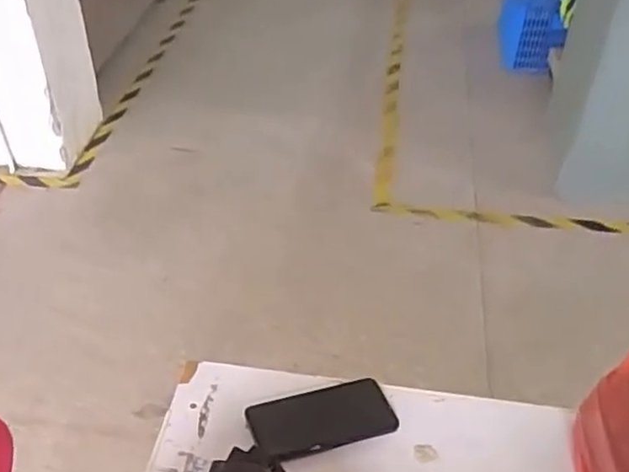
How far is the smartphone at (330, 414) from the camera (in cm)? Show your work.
Edge pixels: (252, 438), (390, 404)
Physical span parallel to the image plane ≈ 16.4 cm
Span in the image = sqrt((390 - 252)^2 + (438 - 404)^2) = 142 px
Focal length ≈ 670 px
Depth = focal length * physical span / span in the image = 670 * 16.4 / 142 = 77.4 cm
